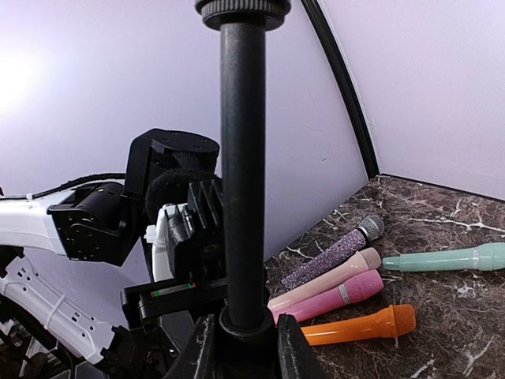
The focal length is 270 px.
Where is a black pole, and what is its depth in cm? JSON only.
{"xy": [242, 39], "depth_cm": 6.0}
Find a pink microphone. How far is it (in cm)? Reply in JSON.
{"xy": [365, 284], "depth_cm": 38.4}
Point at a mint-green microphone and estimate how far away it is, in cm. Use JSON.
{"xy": [434, 262], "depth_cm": 35.5}
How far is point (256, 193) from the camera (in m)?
0.07
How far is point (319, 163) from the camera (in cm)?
69.7
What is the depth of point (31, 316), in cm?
46.0
